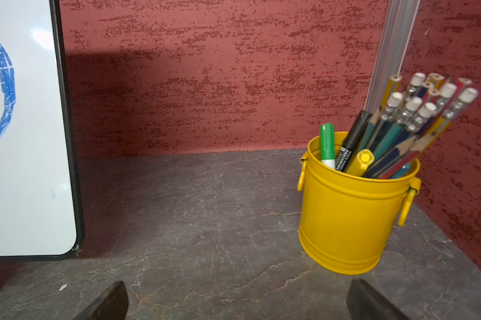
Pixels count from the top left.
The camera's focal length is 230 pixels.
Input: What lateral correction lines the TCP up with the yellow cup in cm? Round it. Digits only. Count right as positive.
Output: 10
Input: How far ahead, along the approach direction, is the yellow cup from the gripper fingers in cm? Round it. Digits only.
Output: 10
